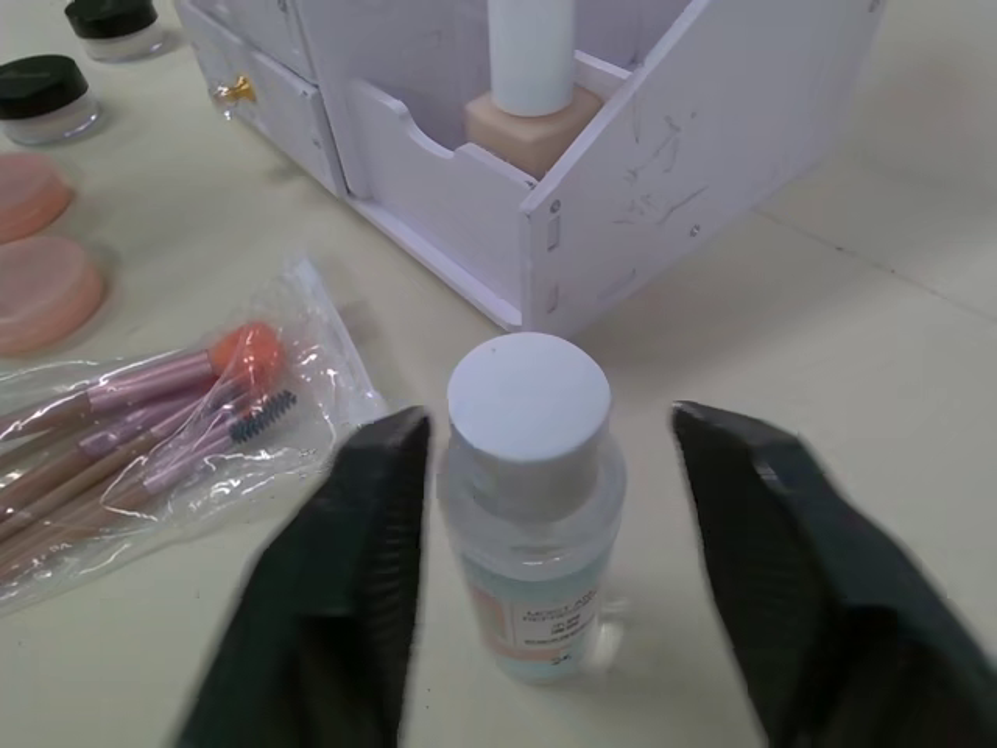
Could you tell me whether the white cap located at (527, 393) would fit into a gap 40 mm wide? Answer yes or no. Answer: Yes
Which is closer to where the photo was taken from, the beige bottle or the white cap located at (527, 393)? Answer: white cap
